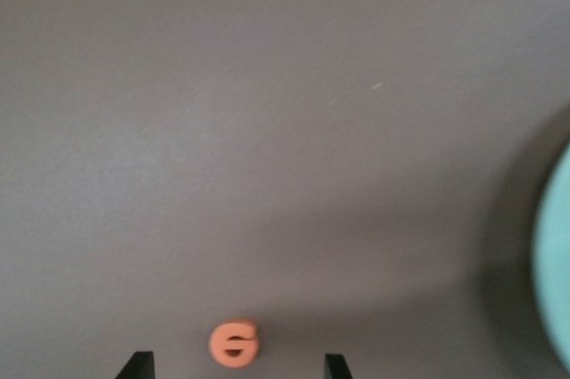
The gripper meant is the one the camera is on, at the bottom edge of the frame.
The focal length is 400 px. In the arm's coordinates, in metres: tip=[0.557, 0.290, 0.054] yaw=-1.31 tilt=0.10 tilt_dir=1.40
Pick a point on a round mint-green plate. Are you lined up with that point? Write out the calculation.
Round mint-green plate: pixel (564, 239)
Spot straight below the gripper: (256, 328)
Offset right in the picture ≈ 0.153 m
Offset up in the picture ≈ 0.049 m
Picture right, in the arm's axes = (cos(yaw), sin(yaw)) = (cos(-1.31), sin(-1.31)) = (0.258, -0.966)
Picture up, in the arm's axes = (-sin(yaw), cos(yaw)) = (0.966, 0.258)
Move = offset right × picture right + offset up × picture up = 0.153 × (0.258, -0.966) + 0.049 × (0.966, 0.258) = (0.087, -0.135) m
New position = tip + move = (0.557, 0.290) + (0.087, -0.135) = (0.644, 0.155) m
Distance to move = √(0.087² + (-0.135)²) = 0.161 m
Lined up (within 0.02 m)? 0.161 ≥ 0.02, so no
